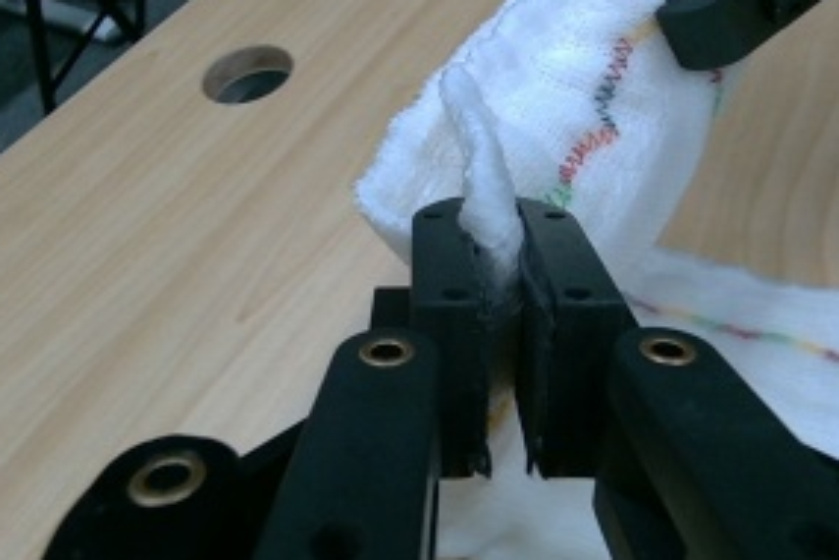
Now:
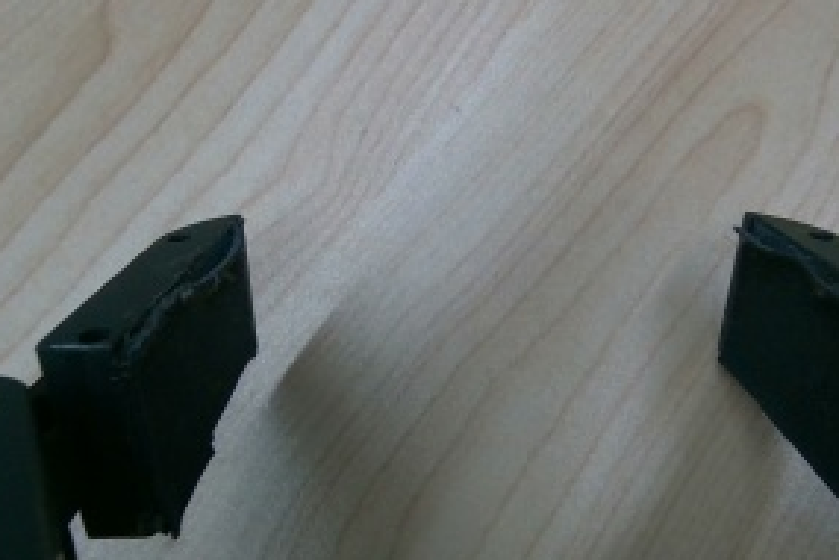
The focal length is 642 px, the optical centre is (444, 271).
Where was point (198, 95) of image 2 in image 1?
out of view
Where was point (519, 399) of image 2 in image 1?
out of view
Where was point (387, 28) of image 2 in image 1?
out of view
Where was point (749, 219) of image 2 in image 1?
on the gripper
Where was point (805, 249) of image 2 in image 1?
on the gripper
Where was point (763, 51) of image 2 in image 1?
out of view
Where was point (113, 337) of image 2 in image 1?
on the gripper
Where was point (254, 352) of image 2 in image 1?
on the gripper
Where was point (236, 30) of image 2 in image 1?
out of view
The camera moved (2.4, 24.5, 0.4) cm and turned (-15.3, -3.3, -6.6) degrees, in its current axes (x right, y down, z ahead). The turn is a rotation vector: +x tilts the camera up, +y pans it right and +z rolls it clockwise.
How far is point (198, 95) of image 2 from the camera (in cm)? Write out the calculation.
In image 1: out of view, so can't triangulate
Depth by eye: about 13.3 cm
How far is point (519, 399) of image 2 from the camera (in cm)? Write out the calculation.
In image 1: out of view, so can't triangulate
Depth by eye: about 10.3 cm
